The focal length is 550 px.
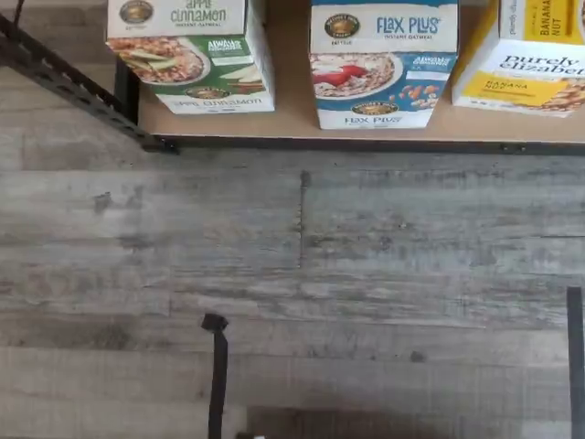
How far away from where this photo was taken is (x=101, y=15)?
802 mm

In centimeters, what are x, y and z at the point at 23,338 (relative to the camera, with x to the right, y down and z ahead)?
(-38.8, 15.3, 77.8)

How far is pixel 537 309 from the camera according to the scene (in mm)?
709

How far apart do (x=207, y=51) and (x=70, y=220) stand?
398mm

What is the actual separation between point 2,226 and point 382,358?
56.4 centimetres

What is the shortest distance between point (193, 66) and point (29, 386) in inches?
20.60

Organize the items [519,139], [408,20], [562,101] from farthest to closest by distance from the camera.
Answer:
[519,139]
[562,101]
[408,20]

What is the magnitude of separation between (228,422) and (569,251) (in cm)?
49.9

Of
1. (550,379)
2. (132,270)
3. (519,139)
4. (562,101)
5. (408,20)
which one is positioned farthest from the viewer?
(132,270)

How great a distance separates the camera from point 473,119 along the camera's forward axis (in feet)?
2.160

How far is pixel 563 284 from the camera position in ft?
2.325

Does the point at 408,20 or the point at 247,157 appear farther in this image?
the point at 247,157

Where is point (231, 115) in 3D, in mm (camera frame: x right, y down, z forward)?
(-85, -140, 681)

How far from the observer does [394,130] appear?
658mm

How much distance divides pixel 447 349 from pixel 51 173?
0.597 meters

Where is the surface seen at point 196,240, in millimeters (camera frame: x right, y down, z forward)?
(-144, 15, 760)

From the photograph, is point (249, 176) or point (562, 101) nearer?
point (562, 101)

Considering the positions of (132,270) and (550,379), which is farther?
(132,270)

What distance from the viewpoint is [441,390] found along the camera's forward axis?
71.6 cm

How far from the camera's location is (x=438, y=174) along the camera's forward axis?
0.735 metres

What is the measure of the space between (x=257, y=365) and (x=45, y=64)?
449 mm

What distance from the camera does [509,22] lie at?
463 mm

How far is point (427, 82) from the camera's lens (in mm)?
519
